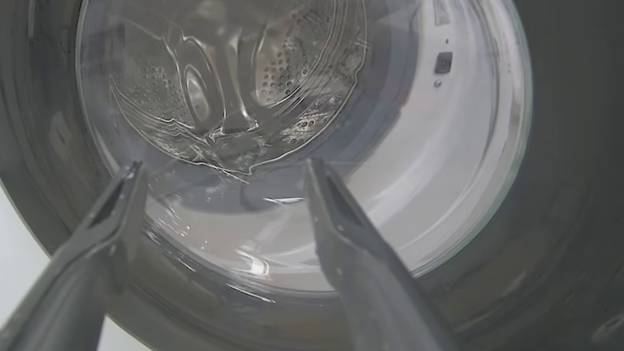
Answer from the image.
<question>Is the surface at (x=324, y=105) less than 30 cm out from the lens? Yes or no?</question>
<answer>no</answer>
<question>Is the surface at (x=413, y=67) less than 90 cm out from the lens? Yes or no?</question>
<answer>yes</answer>
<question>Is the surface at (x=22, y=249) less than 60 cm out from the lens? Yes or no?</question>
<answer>yes</answer>
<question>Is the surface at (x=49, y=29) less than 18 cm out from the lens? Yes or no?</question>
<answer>no</answer>
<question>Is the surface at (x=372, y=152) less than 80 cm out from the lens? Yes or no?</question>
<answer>yes</answer>
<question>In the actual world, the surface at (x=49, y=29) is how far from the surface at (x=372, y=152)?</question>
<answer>34.5 cm</answer>
